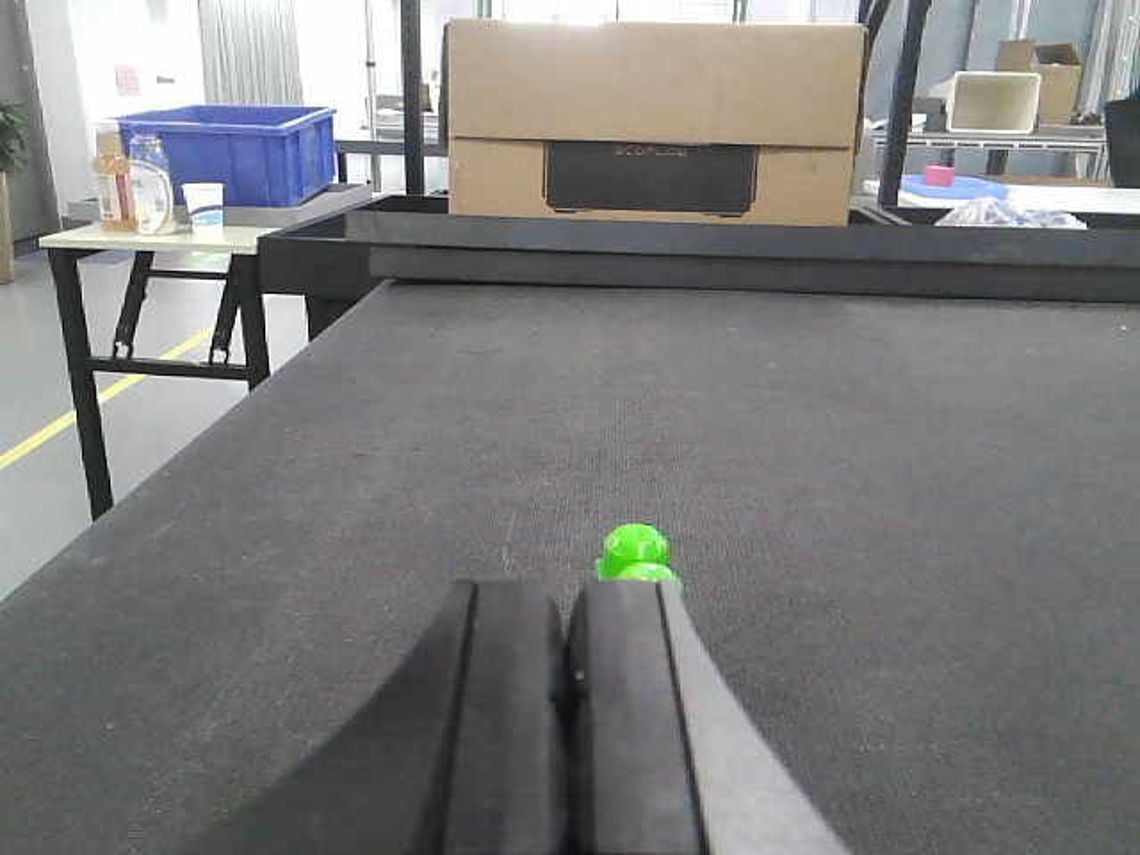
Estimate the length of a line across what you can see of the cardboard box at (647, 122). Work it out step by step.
Real span ≈ 46.5 cm
Edges: (448, 119), (861, 126)
Span in pixels = √((861 − 448)² + (126 − 119)²) = 413 px
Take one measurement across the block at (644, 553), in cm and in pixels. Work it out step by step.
Real span ≈ 2.8 cm
Edges: (602, 553), (670, 553)
Span in pixels = 670 − 602 = 68 px
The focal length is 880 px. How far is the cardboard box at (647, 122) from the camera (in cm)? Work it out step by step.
Distance from the camera = focal length × real span ÷ span in pixels = 880 × 46.5 ÷ 413 = 99.1 cm
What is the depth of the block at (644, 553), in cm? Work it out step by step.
Distance from the camera = focal length × real span ÷ span in pixels = 880 × 2.8 ÷ 68 = 36.2 cm
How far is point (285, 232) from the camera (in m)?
1.44
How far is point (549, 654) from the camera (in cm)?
9.4
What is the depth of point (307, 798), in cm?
7.3
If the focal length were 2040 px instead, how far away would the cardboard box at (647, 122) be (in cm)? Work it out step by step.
Distance from the camera = focal length × real span ÷ span in pixels = 2040 × 46.5 ÷ 413 = 229.7 cm
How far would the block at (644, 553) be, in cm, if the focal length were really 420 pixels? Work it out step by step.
Distance from the camera = focal length × real span ÷ span in pixels = 420 × 2.8 ÷ 68 = 17.3 cm
